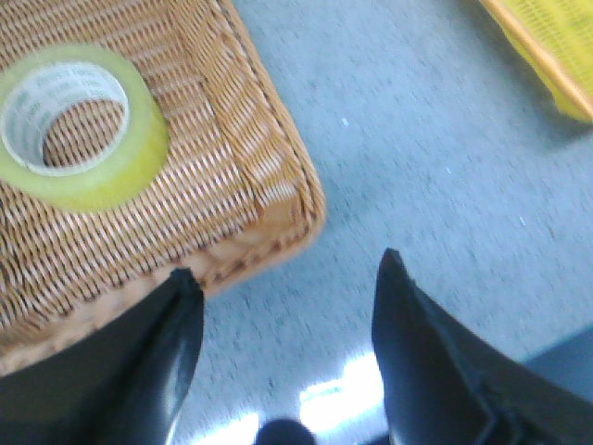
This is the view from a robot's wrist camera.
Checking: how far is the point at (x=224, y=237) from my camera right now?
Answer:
around 13 inches
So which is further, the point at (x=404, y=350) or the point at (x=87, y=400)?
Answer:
the point at (x=404, y=350)
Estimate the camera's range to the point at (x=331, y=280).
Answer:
around 13 inches
